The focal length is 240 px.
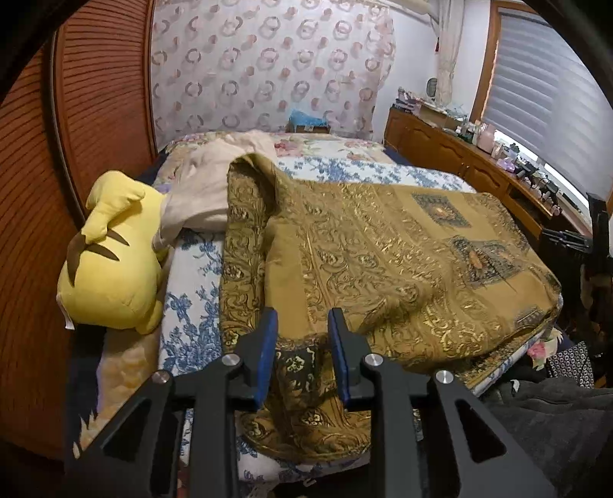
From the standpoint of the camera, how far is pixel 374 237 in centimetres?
27.9

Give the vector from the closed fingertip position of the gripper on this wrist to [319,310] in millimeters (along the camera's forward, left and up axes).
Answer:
(46, -12, -8)

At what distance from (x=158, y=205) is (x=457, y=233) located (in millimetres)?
635

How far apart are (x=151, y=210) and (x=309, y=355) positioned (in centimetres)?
52.9

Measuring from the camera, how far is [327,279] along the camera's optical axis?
206mm

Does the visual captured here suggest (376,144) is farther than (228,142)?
Yes

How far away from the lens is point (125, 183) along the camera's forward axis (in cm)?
39.3

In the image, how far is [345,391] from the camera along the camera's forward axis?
0.068 metres

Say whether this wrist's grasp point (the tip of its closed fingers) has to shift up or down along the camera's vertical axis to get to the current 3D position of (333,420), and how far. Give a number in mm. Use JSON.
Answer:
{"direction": "down", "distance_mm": 75}

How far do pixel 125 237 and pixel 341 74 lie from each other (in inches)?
85.96

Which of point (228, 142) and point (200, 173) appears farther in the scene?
point (228, 142)

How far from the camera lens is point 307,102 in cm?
183.9

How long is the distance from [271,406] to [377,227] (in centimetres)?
24.4

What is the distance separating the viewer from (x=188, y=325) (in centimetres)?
17.6

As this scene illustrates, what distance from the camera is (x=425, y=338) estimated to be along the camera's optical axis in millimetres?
163

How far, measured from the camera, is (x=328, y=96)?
182.3cm

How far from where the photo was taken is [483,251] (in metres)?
0.284

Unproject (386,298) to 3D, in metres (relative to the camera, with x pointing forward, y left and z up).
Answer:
(0.174, -0.064, -0.035)

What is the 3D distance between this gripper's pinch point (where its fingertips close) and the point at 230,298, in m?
0.088

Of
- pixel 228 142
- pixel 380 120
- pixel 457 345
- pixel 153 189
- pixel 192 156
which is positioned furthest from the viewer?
pixel 380 120

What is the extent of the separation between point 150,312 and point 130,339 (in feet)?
0.279

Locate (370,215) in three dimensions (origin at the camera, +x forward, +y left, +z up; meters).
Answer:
(0.315, -0.092, 0.054)

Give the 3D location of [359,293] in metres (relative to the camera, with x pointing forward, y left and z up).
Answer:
(0.194, -0.047, -0.033)

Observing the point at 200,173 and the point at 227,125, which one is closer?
the point at 200,173

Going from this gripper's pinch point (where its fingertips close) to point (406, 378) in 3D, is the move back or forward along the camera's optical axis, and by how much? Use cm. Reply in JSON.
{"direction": "back", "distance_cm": 6.5}

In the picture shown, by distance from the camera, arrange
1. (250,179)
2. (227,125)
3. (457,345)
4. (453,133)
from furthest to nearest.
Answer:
(227,125), (453,133), (250,179), (457,345)

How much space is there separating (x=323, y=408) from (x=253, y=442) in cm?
5.2
